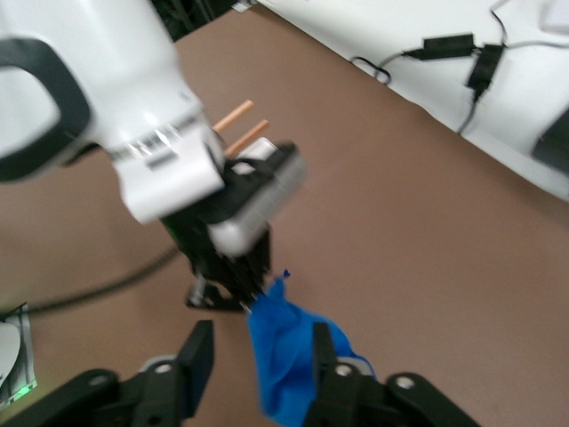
Q: Under 8 centimeters from my fingertips to the towel at (285, 355)?
Options: No | Yes
A: No
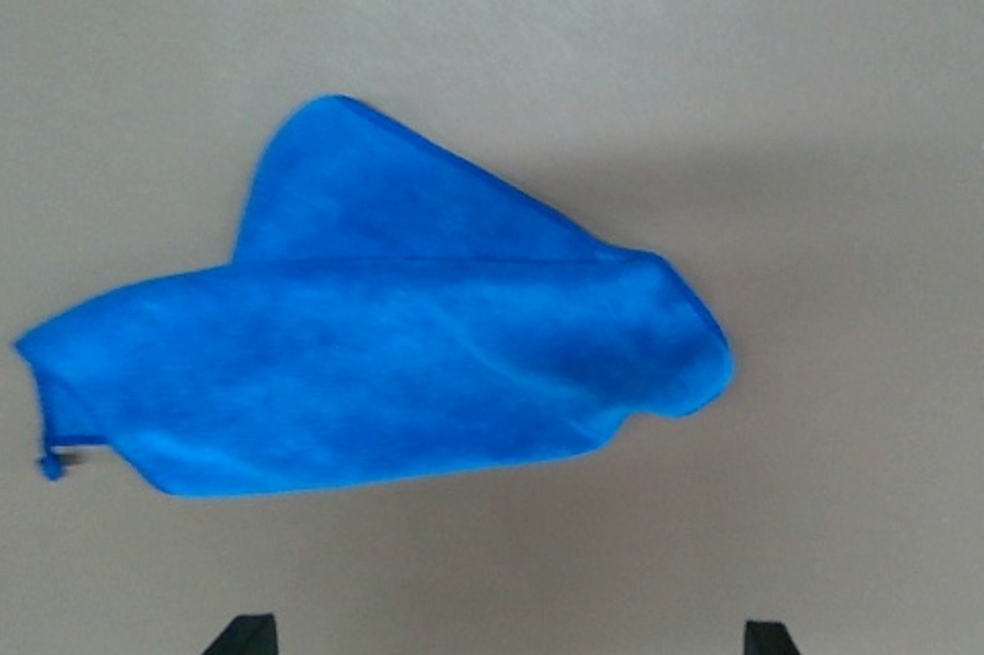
Q: Under 20 centimeters from my fingertips to the towel at (371, 342)?
Options: No | Yes
A: No
